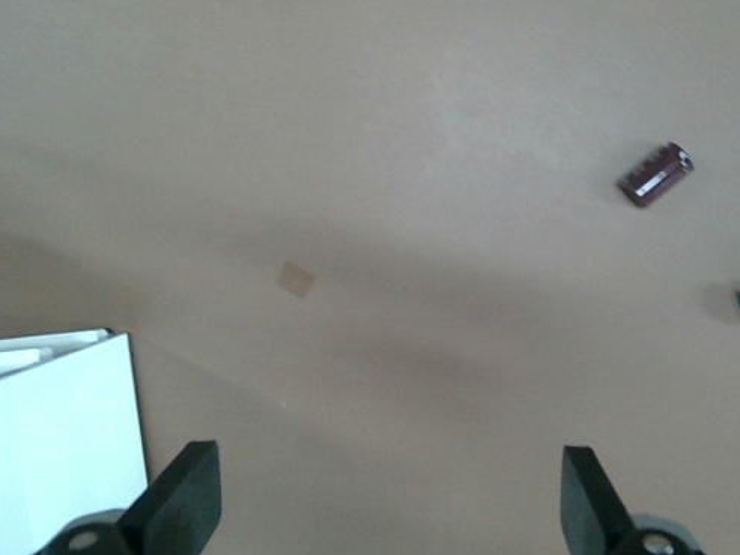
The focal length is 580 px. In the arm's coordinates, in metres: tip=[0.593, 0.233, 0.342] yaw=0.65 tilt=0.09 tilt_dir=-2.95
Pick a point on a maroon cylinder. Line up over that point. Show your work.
Maroon cylinder: pixel (668, 164)
Spot straight below the gripper: (448, 283)
Offset right in the picture ~ 0.176 m
Offset up in the picture ~ 0.098 m
Picture right, in the arm's axes = (cos(yaw), sin(yaw)) = (cos(0.65), sin(0.65)) = (0.796, 0.605)
Picture up, in the arm's axes = (-sin(yaw), cos(yaw)) = (-0.605, 0.796)
Move = offset right * picture right + offset up * picture up = 0.176 * (0.796, 0.605) + 0.098 * (-0.605, 0.796) = (0.081, 0.184) m
New position = tip + move = (0.593, 0.233) + (0.081, 0.184) = (0.674, 0.417) m
Length of the move = sqrt(0.081**2 + 0.184**2) = 0.201 m
Lined up already (within 0.02 m)? 0.201 >= 0.02, so no
